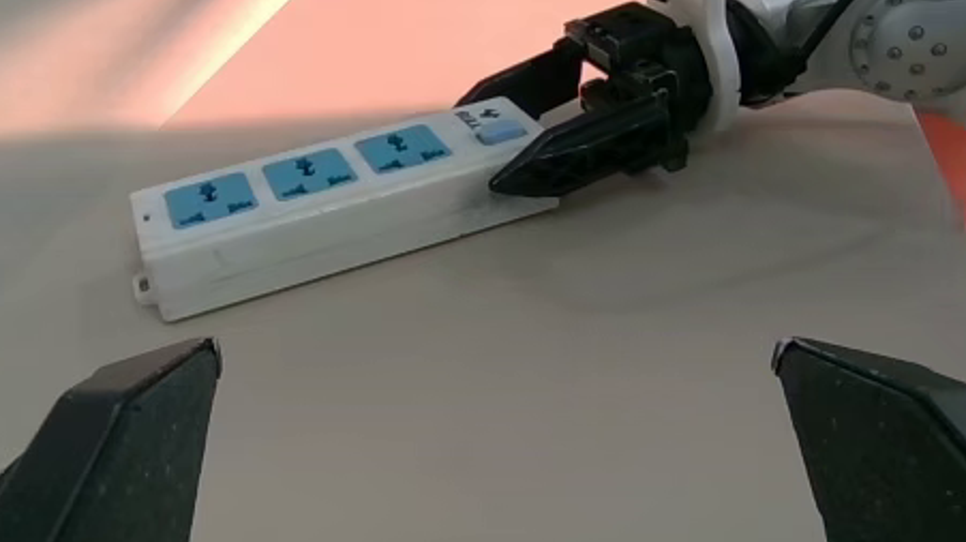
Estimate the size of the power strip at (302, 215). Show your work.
Actual span: about 15.7 cm
Edge pixels: (141, 259), (505, 162)
Span in the image = sqrt((505 - 141)^2 + (259 - 162)^2) = 377 px
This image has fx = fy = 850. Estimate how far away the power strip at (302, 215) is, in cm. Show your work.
Distance from the camera = focal length * actual span / span in the image = 850 * 15.7 / 377 = 35.4 cm
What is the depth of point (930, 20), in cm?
34.9
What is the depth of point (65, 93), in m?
0.572
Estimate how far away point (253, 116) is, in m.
0.513
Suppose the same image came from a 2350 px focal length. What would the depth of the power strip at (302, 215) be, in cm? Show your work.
Distance from the camera = focal length * actual span / span in the image = 2350 * 15.7 / 377 = 97.9 cm
